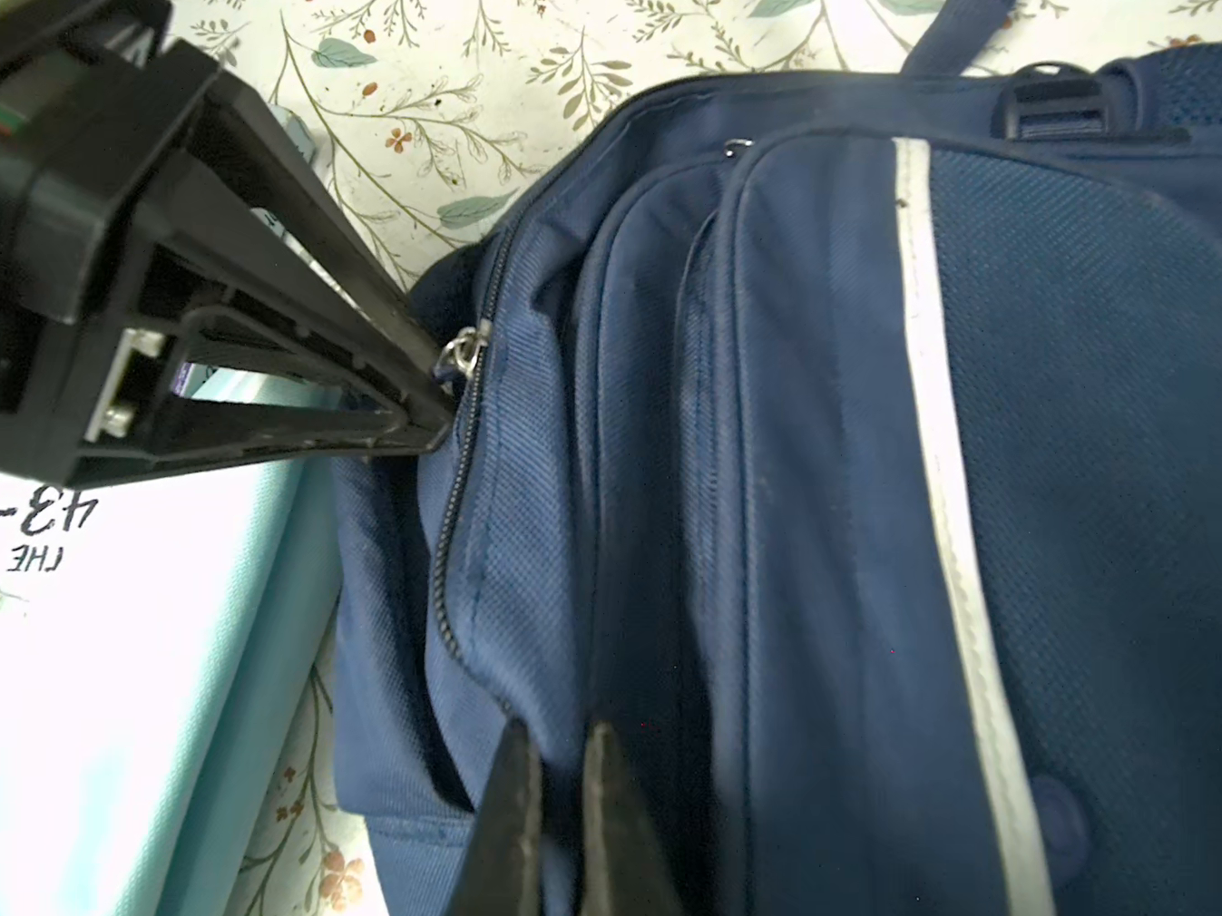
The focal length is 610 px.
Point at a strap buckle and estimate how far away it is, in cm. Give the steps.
Pixel: (1054, 101)
Edges: (998, 103), (1108, 99)
Apparent span = √((1108 - 998)² + (103 - 99)²) = 110 px
Actual span ≈ 3.3 cm
Depth = focal length × actual span / apparent span = 610 × 3.3 / 110 = 18.3 cm
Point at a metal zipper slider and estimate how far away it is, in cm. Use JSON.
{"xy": [467, 343], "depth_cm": 14.4}
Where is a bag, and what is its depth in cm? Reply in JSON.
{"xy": [945, 475], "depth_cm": 12.1}
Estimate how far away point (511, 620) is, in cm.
9.9
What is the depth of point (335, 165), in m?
0.27
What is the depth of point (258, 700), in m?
0.17
